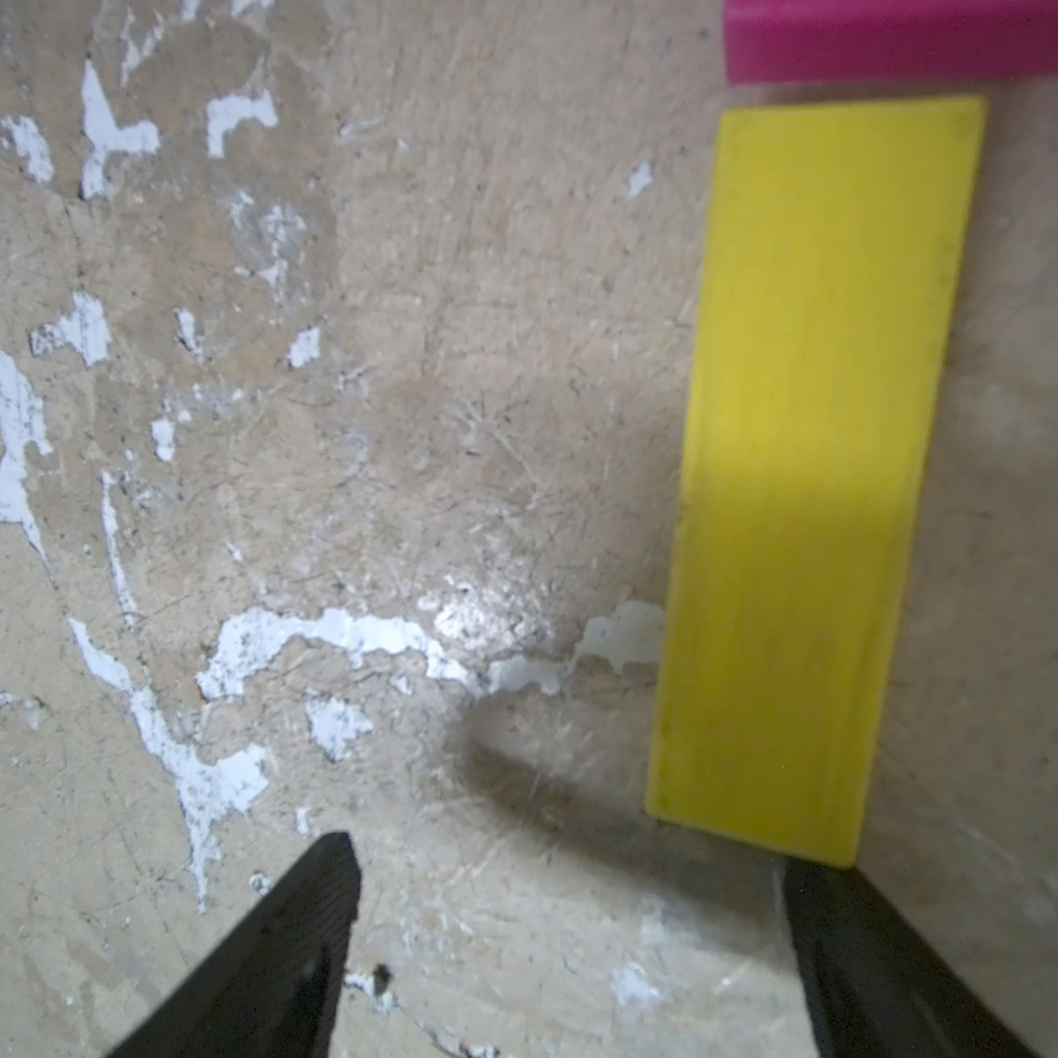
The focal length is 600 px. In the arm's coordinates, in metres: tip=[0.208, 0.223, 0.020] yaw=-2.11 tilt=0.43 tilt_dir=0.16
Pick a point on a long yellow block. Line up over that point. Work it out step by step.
Long yellow block: pixel (843, 189)
Where the gripper would land: (589, 817)
Error right in the picture ≈ 0.034 m
Error up in the picture ≈ 0.089 m
Picture right, in the arm's axes = (cos(yaw), sin(yaw)) = (cos(-2.11), sin(-2.11)) = (-0.513, -0.858)
Picture up, in the arm's axes = (-sin(yaw), cos(yaw)) = (0.858, -0.513)
Move = error right × picture right + error up × picture up = 0.034 × (-0.513, -0.858) + 0.089 × (0.858, -0.513) = (0.059, -0.075) m
New position = tip + move = (0.208, 0.223) + (0.059, -0.075) = (0.267, 0.148) m
Distance to move = √(0.059² + (-0.075)²) = 0.095 m
Lined up before moving (within 0.02 m)? 0.095 ≥ 0.02, so no
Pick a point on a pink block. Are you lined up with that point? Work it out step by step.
Pink block: pixel (784, 38)
Where the gripper would land: (589, 817)
Error right in the picture ≈ 0.027 m
Error up in the picture ≈ 0.107 m
Picture right, in the arm's axes = (cos(yaw), sin(yaw)) = (cos(-2.11), sin(-2.11)) = (-0.513, -0.858)
Picture up, in the arm's axes = (-sin(yaw), cos(yaw)) = (0.858, -0.513)
Move = error right × picture right + error up × picture up = 0.027 × (-0.513, -0.858) + 0.107 × (0.858, -0.513) = (0.078, -0.078) m
New position = tip + move = (0.208, 0.223) + (0.078, -0.078) = (0.286, 0.145) m
Distance to move = √(0.078² + (-0.078)²) = 0.110 m
Lined up (within 0.02 m)? 0.110 ≥ 0.02, so no
